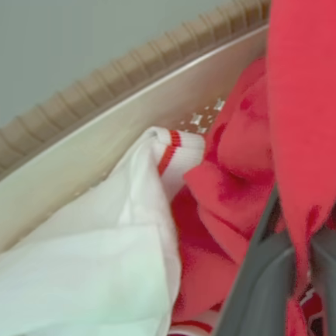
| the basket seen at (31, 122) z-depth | 15 cm. |
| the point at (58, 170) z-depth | 17 cm. |
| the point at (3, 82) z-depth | 32 cm. |
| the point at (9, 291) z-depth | 16 cm. |
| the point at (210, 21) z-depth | 15 cm. |
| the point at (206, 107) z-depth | 18 cm. |
